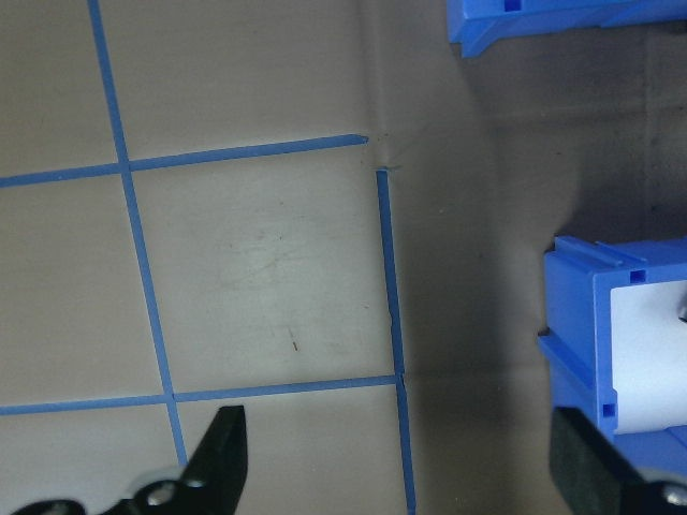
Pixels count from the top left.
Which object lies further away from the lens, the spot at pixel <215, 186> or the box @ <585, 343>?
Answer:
The more distant is the spot at pixel <215, 186>.
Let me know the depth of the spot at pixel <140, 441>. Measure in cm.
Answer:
Looks like 53cm.
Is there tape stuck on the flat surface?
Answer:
Yes, in a grid of lines
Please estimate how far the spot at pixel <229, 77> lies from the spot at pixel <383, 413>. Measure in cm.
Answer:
About 36cm.
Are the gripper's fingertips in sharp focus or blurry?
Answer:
Somewhat blurry
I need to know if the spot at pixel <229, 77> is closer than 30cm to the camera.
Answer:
no
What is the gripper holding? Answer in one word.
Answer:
Nothing
